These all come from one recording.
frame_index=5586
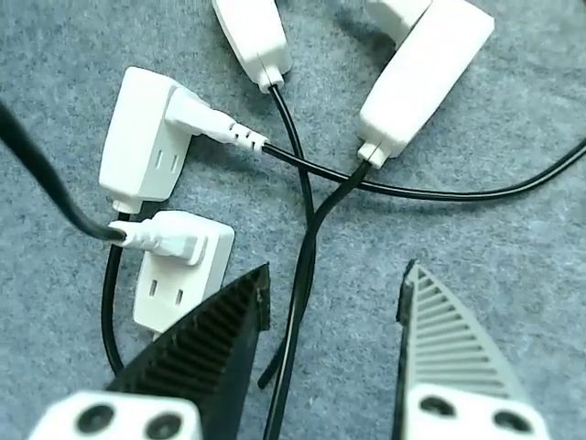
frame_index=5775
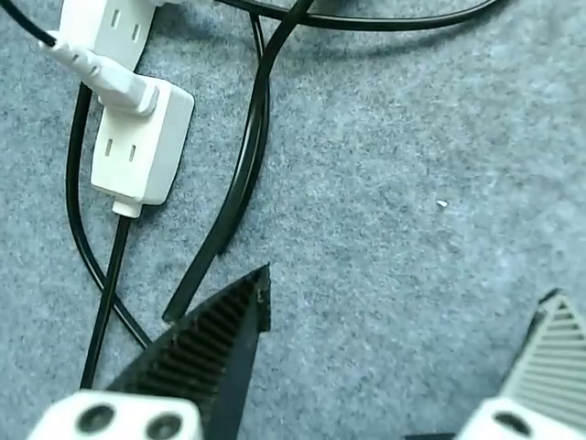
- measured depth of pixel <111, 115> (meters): 0.162
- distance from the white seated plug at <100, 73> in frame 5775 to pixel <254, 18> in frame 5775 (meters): 0.058
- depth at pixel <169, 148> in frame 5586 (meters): 0.166
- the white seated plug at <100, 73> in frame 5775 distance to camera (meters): 0.138
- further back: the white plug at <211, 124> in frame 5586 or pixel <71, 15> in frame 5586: pixel <71, 15> in frame 5586
